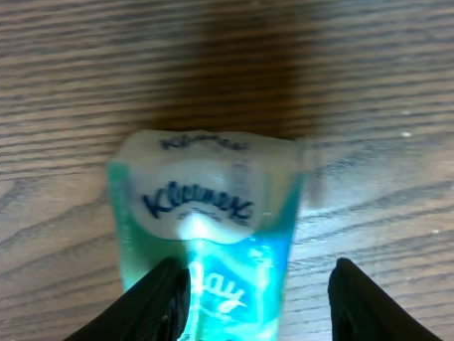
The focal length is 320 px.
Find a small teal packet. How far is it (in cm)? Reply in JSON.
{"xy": [206, 186], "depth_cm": 8.3}
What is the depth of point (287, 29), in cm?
8.7
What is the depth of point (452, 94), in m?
0.093
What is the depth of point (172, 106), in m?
0.099
